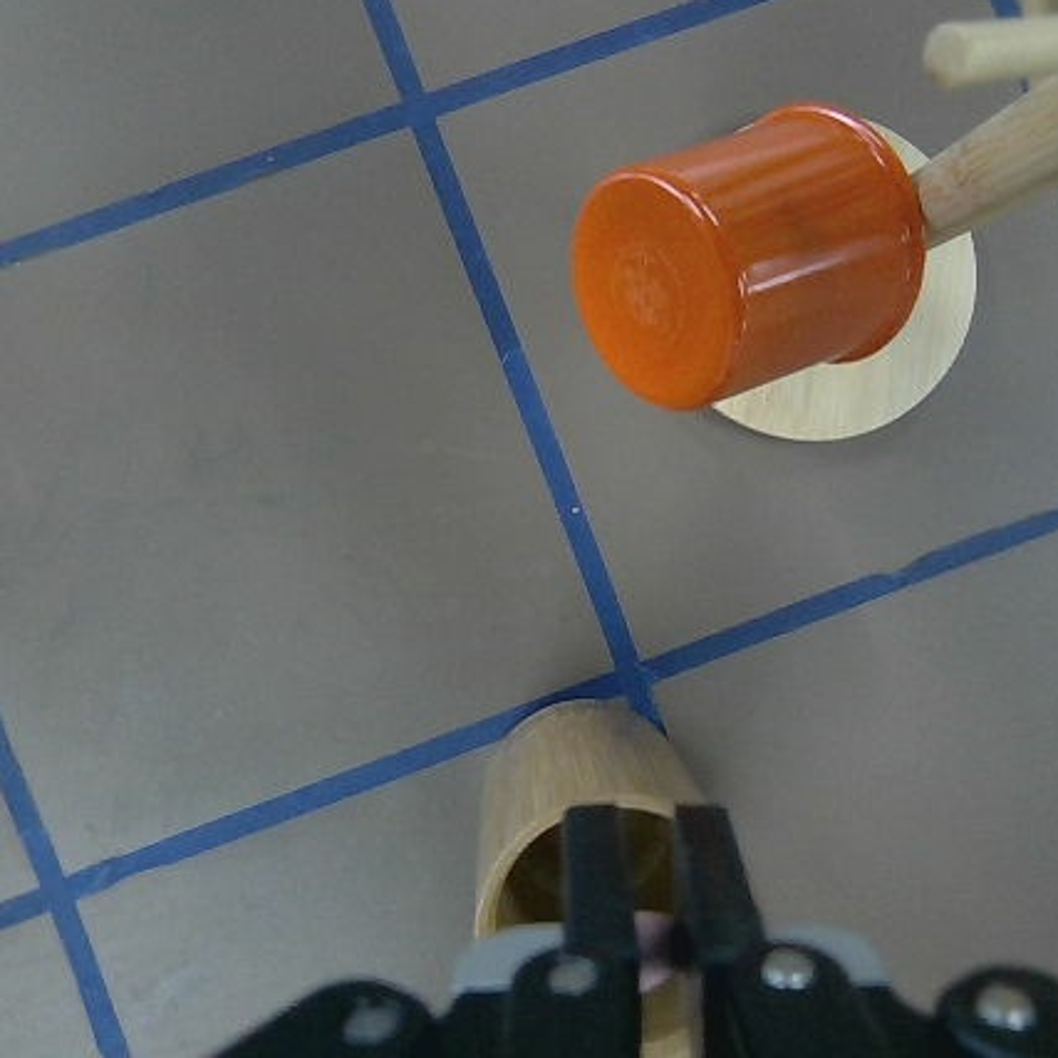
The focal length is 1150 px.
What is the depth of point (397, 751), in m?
0.45
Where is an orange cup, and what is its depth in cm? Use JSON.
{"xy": [744, 258], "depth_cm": 28.2}
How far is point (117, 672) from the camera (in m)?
0.45
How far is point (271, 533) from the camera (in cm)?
44.8
